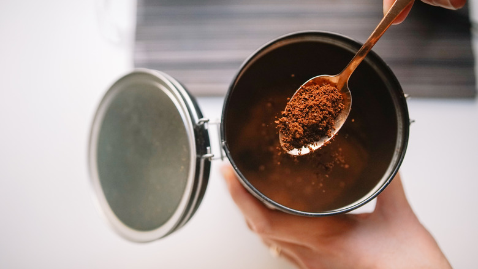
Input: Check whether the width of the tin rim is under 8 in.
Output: yes
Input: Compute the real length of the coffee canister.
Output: Around 7.3 in, longest side.
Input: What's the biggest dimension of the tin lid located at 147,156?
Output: 4.2 in, roughly.
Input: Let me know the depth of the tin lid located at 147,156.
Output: The tin lid located at 147,156 sits about 8.2 in away.
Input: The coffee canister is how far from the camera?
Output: I'd estimate 7.6 in.
